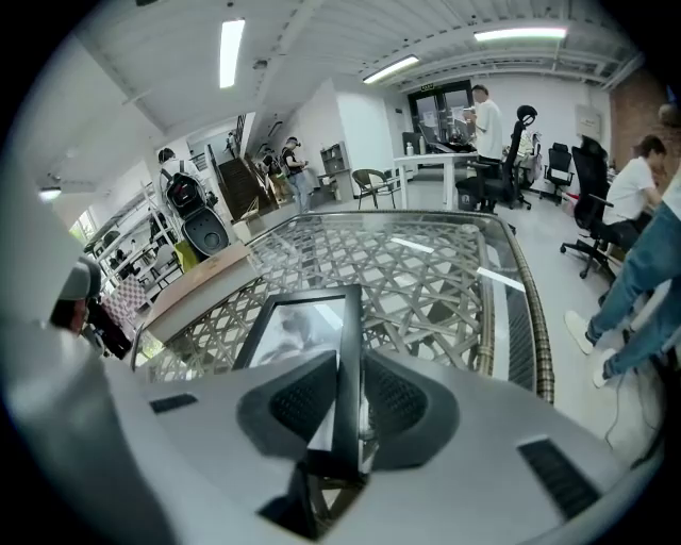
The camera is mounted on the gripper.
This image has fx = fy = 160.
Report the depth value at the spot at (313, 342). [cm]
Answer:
approx. 12.4 cm
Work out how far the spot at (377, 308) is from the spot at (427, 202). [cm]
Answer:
approx. 276.8 cm
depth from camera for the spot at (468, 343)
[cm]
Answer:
approx. 10.9 cm
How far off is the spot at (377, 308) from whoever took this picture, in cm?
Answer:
approx. 16.7 cm
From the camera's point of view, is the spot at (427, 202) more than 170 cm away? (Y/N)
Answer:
Y
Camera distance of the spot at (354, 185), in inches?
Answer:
approx. 134.3 in
